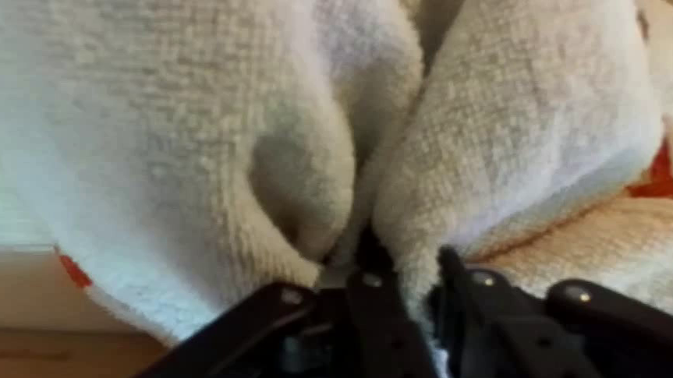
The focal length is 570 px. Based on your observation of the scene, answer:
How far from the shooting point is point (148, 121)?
103 millimetres

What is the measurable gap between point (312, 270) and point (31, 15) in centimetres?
7.4

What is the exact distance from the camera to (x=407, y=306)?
0.122 meters

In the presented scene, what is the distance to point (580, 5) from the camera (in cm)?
11.9

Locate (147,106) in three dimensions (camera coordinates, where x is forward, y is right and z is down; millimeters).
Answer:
(102, -34, -15)

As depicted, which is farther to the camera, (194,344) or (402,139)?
(402,139)

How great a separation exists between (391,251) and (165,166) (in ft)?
0.170

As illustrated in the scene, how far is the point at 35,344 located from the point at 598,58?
6.44 inches

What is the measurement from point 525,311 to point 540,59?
50mm

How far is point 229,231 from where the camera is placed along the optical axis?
0.114 meters

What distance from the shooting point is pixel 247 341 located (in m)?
0.103

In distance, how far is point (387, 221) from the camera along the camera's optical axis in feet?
0.407

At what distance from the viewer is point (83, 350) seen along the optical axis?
165 millimetres

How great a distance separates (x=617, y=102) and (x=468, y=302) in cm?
5.2

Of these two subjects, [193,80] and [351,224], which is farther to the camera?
[351,224]

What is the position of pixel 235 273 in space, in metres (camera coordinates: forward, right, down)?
(0.120, -0.022, 0.018)

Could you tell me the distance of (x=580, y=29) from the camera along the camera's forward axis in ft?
0.391

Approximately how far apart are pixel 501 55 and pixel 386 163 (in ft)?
0.103

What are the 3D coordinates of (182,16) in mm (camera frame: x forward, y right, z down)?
(97, -27, -30)

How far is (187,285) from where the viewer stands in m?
0.124
